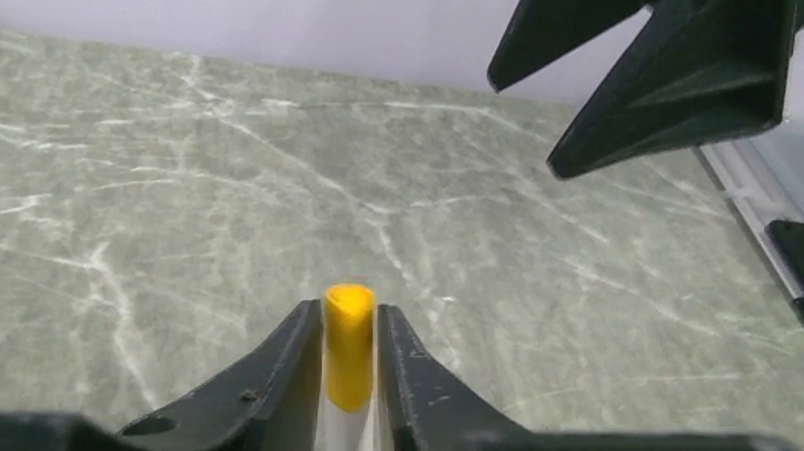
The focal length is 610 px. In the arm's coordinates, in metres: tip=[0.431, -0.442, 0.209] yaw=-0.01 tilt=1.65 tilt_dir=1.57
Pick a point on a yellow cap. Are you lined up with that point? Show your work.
Yellow cap: at (350, 304)
Spot straight below the gripper: (349, 317)
Gap right in the image ~ -0.001 m
Gap up in the image ~ -0.003 m
Image right, in the arm's axes = (cos(yaw), sin(yaw)) = (cos(-0.01), sin(-0.01)) = (1.000, -0.010)
Image up, in the arm's axes = (-sin(yaw), cos(yaw)) = (0.010, 1.000)
Move = gap right * image right + gap up * image up = -0.001 * (1.000, -0.010) + (-0.003) * (0.010, 1.000) = (-0.001, -0.003) m
Target = tip + move = (0.431, -0.442) + (-0.001, -0.003) = (0.430, -0.445) m
Distance to move = sqrt((-0.001)**2 + (-0.003)**2) = 0.003 m
Lined up (within 0.02 m)? 0.003 < 0.02, so yes
